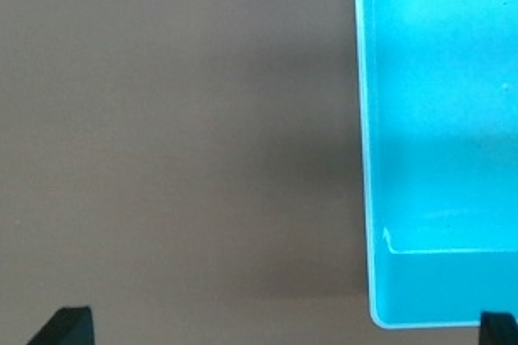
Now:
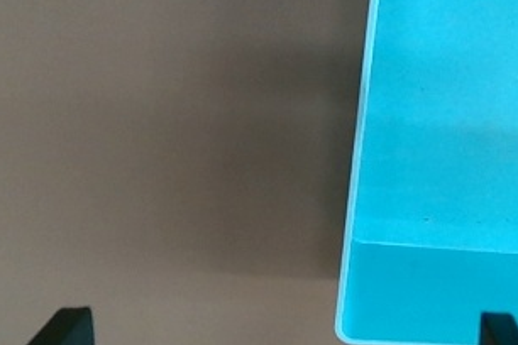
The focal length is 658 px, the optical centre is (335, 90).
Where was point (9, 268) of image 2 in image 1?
[96, 308]
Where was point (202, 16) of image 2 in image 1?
[236, 67]
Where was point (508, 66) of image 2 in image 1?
[494, 78]
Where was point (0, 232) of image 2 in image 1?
[87, 275]
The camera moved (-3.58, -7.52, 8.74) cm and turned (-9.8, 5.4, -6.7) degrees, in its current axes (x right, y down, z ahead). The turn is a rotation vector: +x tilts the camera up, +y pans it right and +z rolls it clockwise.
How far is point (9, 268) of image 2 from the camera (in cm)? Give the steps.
Same point in image 1: (96, 308)
Lens distortion: small
With the camera's turn undone = (96, 308) rotated by (9.8, -5.4, 6.7) degrees = (16, 163)
Shift in y = 163 - 268 = -105 px
Pixels from centre = 163 - 90 = 73 px
Depth = (focal length · move down - pixels from centre · move ahead) / shift = (658 · (-7.52) - 73 · 8.74) / (-105) = (-4948.16 - 638.02) / (-105) = -5586.18 / (-105) = 53.2 cm
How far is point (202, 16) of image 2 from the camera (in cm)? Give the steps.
Same point in image 1: (236, 67)
Lens distortion: small
With the camera's turn undone = (236, 67) rotated by (9.8, -5.4, 6.7) degrees = (179, -65)
Shift in y = -65 - 16 = -81 px
Pixels from centre = -65 - 90 = -155 px
Depth = (focal length · move down - pixels from centre · move ahead) / shift = (658 · (-7.52) - (-155) · 8.74) / (-81) = (-4948.16 - (-1354.7)) / (-81) = -3593.46 / (-81) = 44.4 cm
